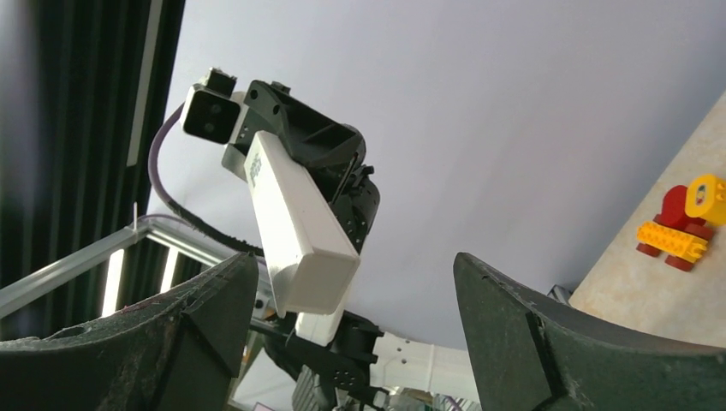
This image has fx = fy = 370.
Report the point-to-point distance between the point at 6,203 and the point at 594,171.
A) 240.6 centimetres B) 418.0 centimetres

A) 240.6 centimetres

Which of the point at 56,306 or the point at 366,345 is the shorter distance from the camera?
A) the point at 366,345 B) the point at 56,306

A) the point at 366,345

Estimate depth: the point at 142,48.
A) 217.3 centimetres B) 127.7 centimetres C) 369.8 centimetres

A) 217.3 centimetres

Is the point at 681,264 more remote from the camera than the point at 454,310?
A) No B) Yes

A) No

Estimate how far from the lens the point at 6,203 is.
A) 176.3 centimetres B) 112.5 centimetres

A) 176.3 centimetres

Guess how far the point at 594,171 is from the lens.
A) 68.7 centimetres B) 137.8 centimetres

A) 68.7 centimetres

